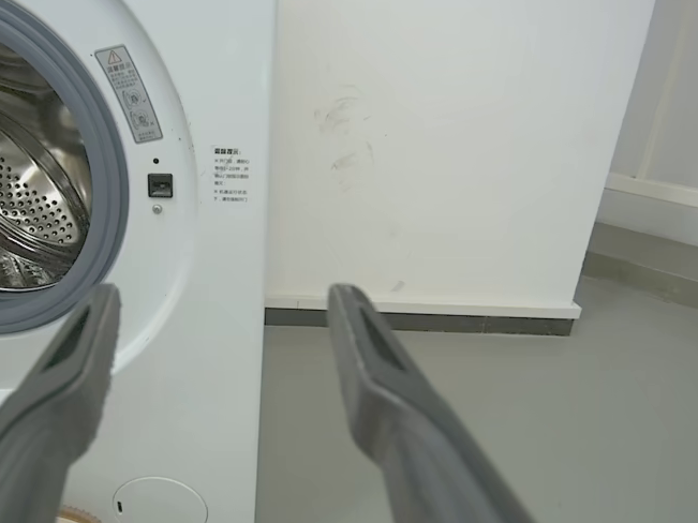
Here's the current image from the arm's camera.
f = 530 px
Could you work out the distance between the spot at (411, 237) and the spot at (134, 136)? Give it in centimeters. 76.4 cm
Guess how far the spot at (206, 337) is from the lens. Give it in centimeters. 49.3 cm
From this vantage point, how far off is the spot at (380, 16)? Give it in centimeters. 95.8 cm
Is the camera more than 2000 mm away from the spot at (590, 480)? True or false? False
